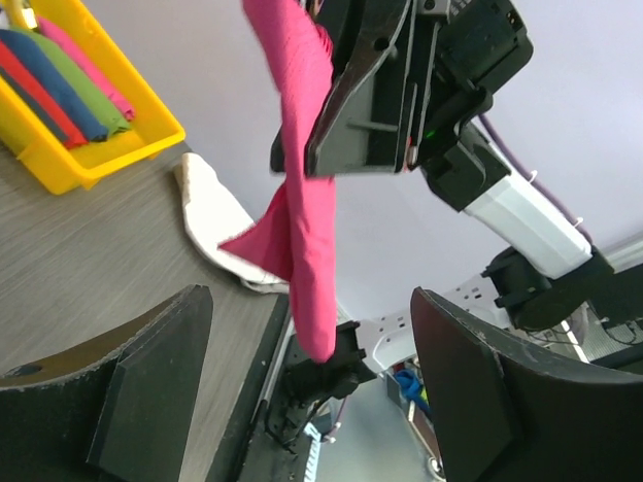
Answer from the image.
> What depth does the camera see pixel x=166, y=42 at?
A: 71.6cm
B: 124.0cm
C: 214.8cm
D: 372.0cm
A
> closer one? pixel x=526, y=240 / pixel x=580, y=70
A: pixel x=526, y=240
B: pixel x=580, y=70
A
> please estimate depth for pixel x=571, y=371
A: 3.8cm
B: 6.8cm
B
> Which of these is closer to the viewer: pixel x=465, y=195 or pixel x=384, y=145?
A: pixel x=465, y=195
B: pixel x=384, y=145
B
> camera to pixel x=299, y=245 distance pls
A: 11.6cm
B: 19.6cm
B
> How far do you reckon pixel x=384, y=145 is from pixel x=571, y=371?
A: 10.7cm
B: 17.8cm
B
